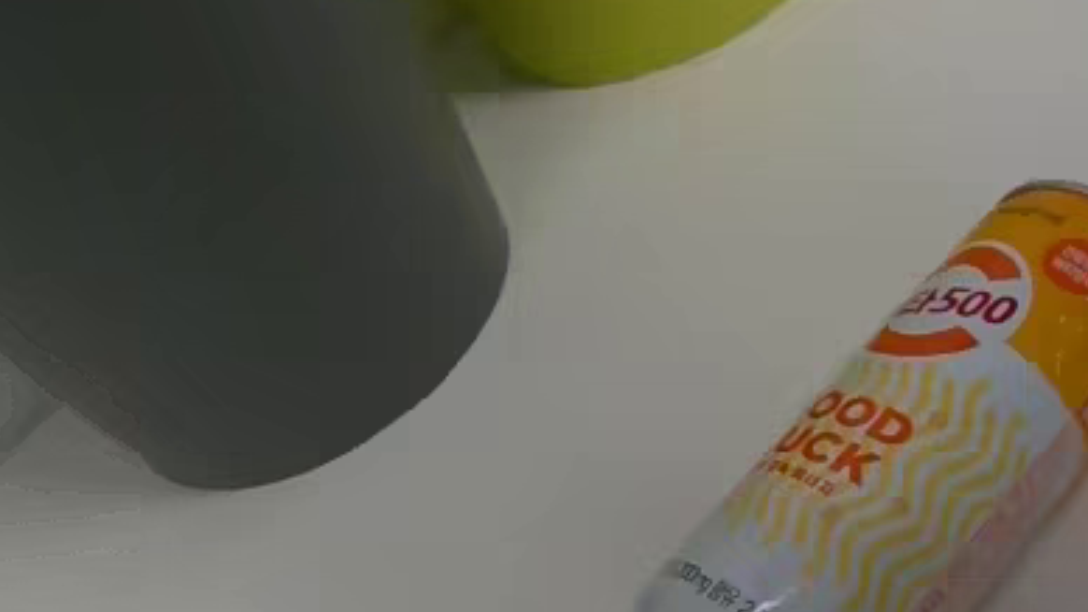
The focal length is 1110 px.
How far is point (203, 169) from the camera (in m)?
0.280
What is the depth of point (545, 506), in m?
0.311
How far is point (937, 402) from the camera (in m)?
0.217
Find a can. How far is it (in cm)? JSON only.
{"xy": [923, 478], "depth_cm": 21.1}
